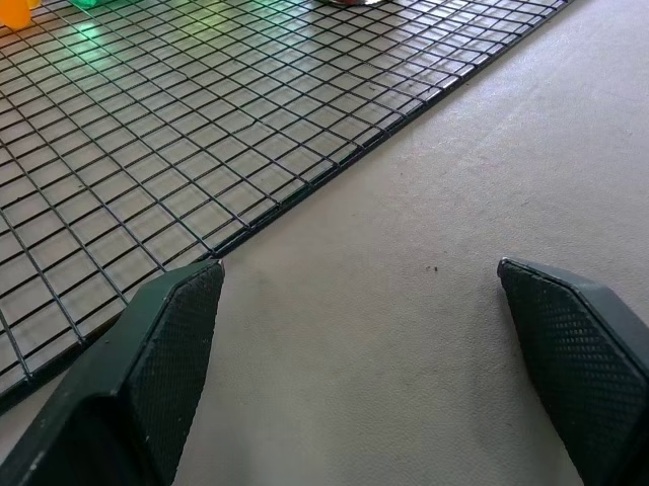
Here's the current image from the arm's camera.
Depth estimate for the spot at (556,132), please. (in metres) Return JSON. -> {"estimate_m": 0.152}
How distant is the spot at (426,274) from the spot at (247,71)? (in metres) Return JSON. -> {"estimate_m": 0.134}
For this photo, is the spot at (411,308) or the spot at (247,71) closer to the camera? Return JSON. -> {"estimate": "spot at (411,308)"}
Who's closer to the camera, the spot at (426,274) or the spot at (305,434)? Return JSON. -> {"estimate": "spot at (305,434)"}
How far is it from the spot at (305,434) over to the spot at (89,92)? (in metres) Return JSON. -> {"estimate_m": 0.181}
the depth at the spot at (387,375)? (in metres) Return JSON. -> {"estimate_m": 0.097}
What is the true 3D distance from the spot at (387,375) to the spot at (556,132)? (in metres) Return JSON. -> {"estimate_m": 0.118}
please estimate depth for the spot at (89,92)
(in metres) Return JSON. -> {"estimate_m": 0.183}
